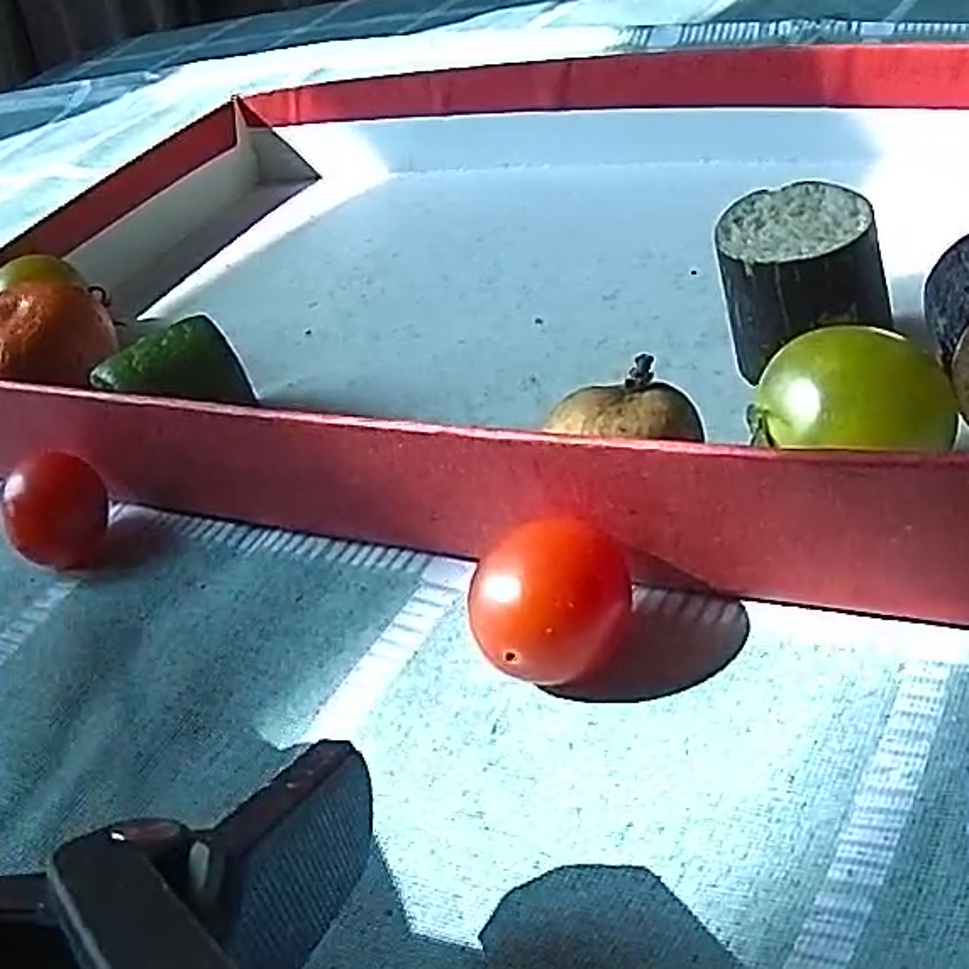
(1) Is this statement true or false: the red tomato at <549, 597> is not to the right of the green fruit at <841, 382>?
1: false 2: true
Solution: 2
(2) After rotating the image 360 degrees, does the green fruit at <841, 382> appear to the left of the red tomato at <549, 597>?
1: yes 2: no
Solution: 2
